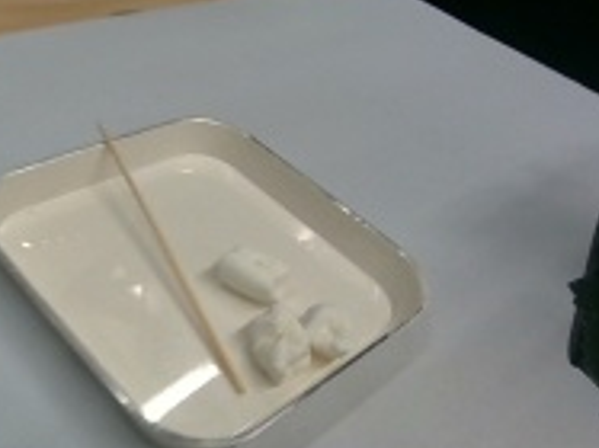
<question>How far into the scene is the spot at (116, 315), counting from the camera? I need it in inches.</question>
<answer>10 inches.</answer>
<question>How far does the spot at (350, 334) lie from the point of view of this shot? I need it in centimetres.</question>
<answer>28 centimetres.</answer>
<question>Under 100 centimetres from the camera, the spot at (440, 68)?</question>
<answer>Yes.</answer>
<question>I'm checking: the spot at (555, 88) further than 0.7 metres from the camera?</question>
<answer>No.</answer>
